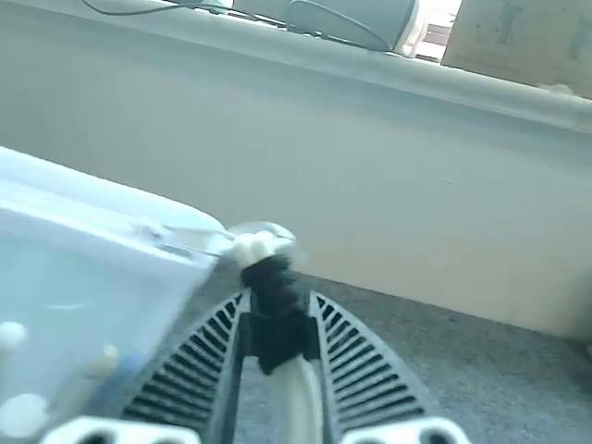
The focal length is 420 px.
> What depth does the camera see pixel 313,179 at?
48.5 centimetres.
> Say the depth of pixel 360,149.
46.5 centimetres.
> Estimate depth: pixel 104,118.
48.6 centimetres.
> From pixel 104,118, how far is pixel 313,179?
25.2 centimetres.
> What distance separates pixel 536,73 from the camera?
45.8 centimetres.
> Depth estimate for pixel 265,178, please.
49.1 centimetres.
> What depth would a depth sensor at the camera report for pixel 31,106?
49.3 centimetres.
